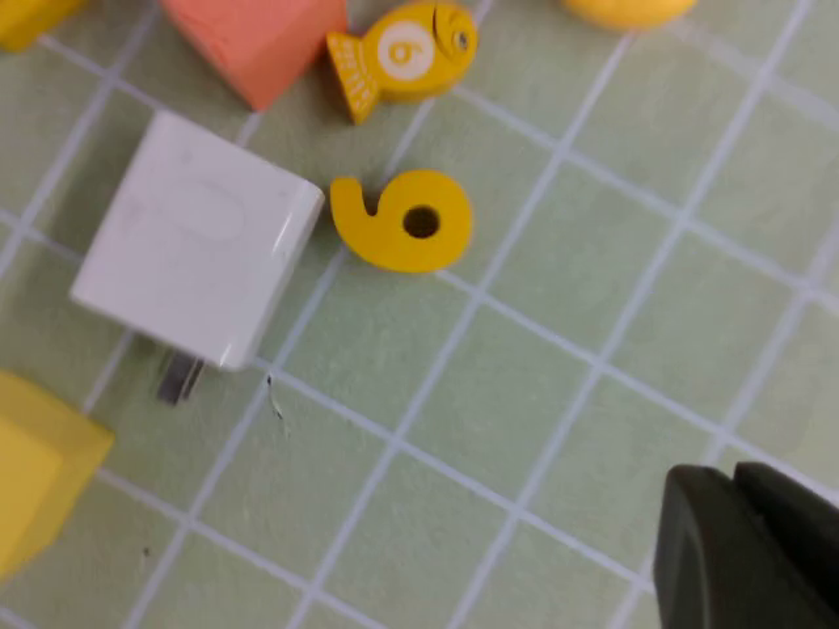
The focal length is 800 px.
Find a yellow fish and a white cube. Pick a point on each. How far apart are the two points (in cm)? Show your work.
Yellow fish: pixel (400, 54), depth ~ 21.8 cm
White cube: pixel (198, 256), depth ~ 19.8 cm
Gap in the image plane ~ 7.5 cm
Depth gap = 21.8 - 19.8 = 2.0 cm
Distance = sqrt(gap in the image plane**2 + depth gap**2) = sqrt(7.5**2 + 2.0**2) = 7.8 cm
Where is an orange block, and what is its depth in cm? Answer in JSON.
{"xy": [256, 39], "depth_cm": 19.9}
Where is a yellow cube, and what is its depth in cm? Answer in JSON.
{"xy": [33, 464], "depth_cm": 19.1}
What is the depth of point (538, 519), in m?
0.229
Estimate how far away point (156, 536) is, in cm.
22.5
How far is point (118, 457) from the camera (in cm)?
22.5
